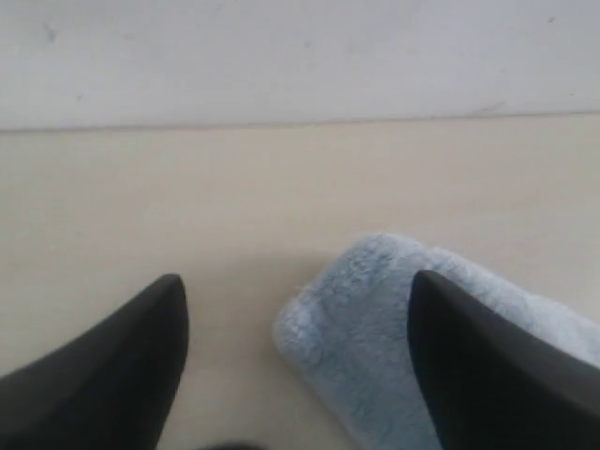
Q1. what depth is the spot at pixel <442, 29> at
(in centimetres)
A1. approx. 20.6 centimeters

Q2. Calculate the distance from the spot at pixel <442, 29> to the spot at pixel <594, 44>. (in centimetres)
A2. approx. 10.5 centimeters

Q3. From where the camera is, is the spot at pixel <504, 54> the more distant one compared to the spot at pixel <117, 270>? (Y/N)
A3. Y

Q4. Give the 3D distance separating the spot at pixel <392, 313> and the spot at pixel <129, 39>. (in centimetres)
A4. approx. 13.1 centimeters

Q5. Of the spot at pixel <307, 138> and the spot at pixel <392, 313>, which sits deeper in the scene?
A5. the spot at pixel <307, 138>

